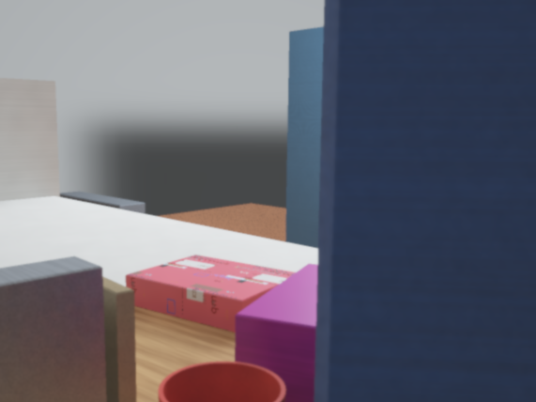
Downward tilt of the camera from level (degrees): 8 deg
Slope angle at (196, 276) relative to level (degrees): 0 deg
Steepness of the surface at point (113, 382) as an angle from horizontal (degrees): 90 deg
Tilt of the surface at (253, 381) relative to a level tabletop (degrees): 90 deg
